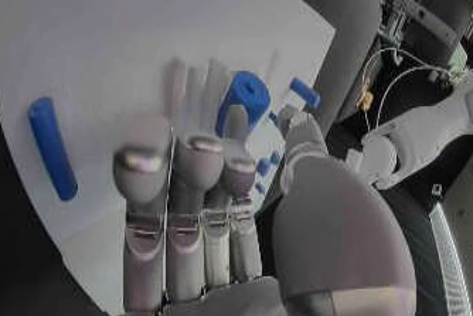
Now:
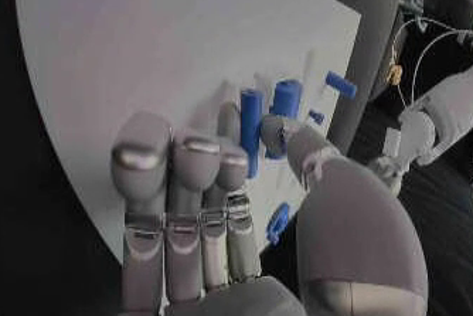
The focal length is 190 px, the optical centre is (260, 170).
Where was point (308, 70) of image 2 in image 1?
[271, 70]
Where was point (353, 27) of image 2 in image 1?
[326, 40]
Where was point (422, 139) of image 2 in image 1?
[383, 164]
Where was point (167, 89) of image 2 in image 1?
[115, 56]
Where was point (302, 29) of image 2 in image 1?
[270, 26]
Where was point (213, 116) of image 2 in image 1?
[162, 96]
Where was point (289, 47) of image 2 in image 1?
[254, 41]
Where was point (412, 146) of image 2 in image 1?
[372, 169]
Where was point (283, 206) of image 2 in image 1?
hidden
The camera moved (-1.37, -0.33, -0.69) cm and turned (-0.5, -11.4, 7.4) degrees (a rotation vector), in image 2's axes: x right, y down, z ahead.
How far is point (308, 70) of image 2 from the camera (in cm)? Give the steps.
Match in image 1: (271, 70)
Lens distortion: too large to triangulate
Estimated depth ≈ 20.9 cm
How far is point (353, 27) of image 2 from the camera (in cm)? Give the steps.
Match in image 1: (326, 40)
Lens distortion: too large to triangulate
Estimated depth ≈ 25.6 cm
